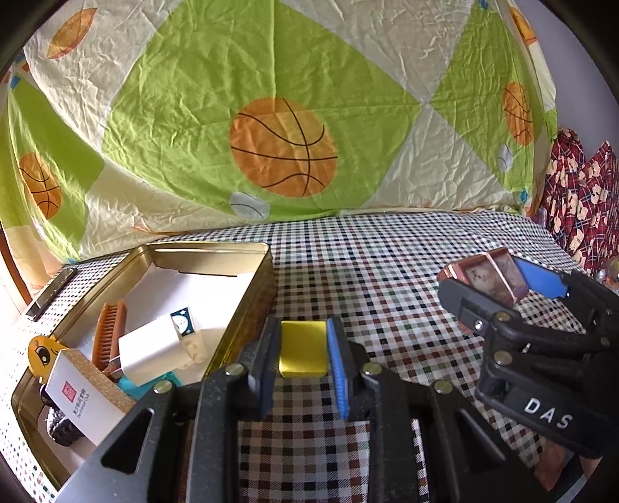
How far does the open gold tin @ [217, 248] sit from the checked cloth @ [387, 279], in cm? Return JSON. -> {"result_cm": 19.6}
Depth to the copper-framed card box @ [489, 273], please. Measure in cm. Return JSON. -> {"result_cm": 11.2}
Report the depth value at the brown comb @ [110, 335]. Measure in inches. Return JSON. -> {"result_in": 5.7}
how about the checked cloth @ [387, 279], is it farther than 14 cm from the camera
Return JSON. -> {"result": true}
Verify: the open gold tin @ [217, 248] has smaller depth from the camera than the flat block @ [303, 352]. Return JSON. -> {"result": false}
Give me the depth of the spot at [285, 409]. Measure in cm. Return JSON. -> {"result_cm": 14.2}
